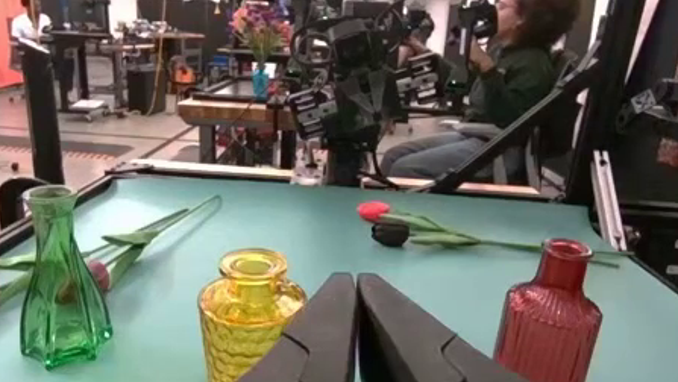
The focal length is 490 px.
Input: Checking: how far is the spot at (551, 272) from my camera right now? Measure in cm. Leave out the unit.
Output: 31.7
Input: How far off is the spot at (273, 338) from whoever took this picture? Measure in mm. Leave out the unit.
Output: 303
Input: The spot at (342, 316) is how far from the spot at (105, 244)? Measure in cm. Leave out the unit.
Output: 54.8
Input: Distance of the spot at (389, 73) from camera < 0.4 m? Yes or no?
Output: no
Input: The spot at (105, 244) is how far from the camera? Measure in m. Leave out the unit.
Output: 0.553
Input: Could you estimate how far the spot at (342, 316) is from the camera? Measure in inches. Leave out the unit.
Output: 3.1
